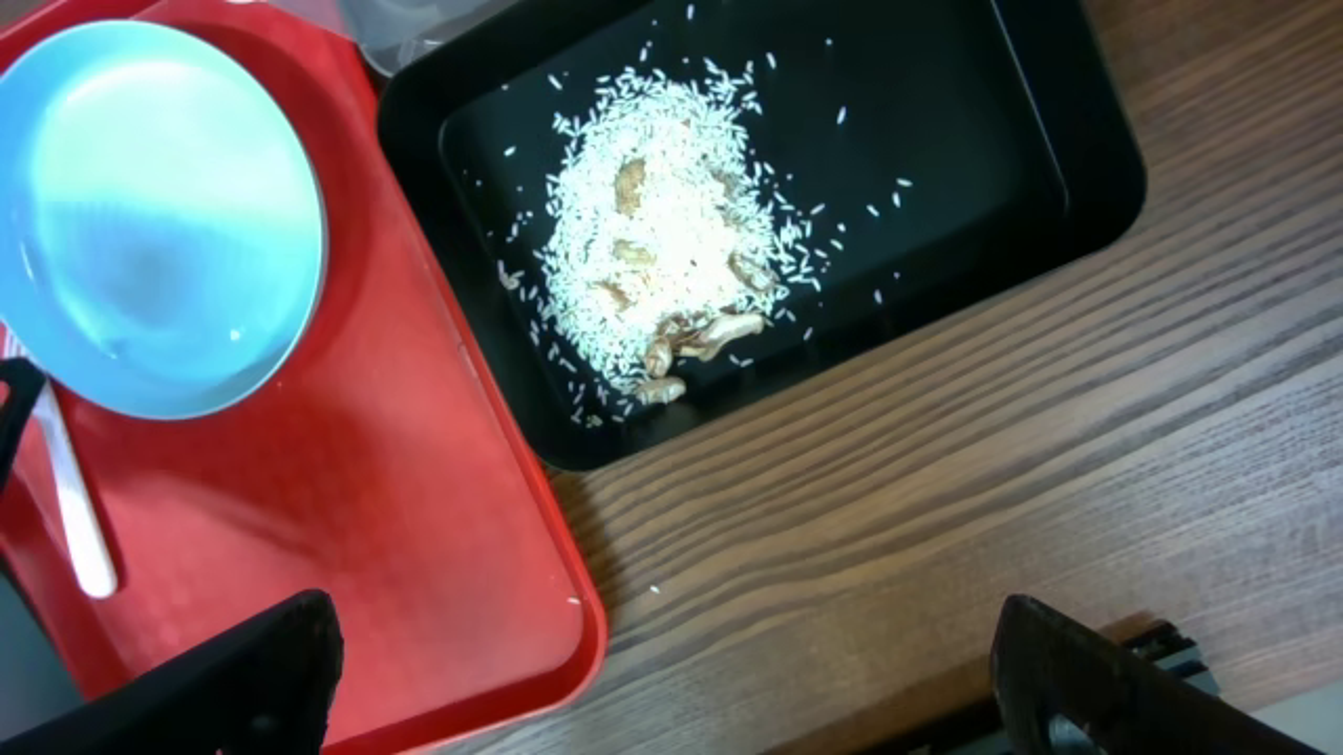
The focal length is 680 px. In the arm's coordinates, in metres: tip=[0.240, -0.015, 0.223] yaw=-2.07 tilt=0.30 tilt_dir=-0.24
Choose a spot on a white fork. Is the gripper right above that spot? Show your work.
White fork: at (91, 558)
Spot straight below the gripper: (707, 381)
Gap right in the image ≈ -0.336 m
Gap up in the image ≈ -0.103 m
Image right, in the arm's axes = (cos(yaw), sin(yaw)) = (cos(-2.07), sin(-2.07)) = (-0.479, -0.878)
Image up, in the arm's axes = (-sin(yaw), cos(yaw)) = (0.878, -0.479)
Move = gap right · image right + gap up · image up = -0.336 · (-0.479, -0.878) + (-0.103) · (0.878, -0.479) = (0.071, 0.344) m
New position = tip + move = (0.240, -0.015) + (0.071, 0.344) = (0.311, 0.329) m
Distance to move = √(0.071² + 0.344²) = 0.351 m
Lined up (within 0.02 m)? 0.351 ≥ 0.02, so no
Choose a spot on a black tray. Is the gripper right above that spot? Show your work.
Black tray: at (968, 80)
Spot straight below the gripper: (707, 381)
Gap right in the image ≈ 0.111 m
Gap up in the image ≈ 0.132 m
Image right, in the arm's axes = (cos(yaw), sin(yaw)) = (cos(-2.07), sin(-2.07)) = (-0.479, -0.878)
Image up, in the arm's axes = (-sin(yaw), cos(yaw)) = (0.878, -0.479)
Move = gap right · image right + gap up · image up = 0.111 · (-0.479, -0.878) + 0.132 · (0.878, -0.479) = (0.063, -0.161) m
New position = tip + move = (0.240, -0.015) + (0.063, -0.161) = (0.303, -0.176) m
Distance to move = √(0.063² + (-0.161)²) = 0.173 m
Lined up (within 0.02 m)? 0.173 ≥ 0.02, so no
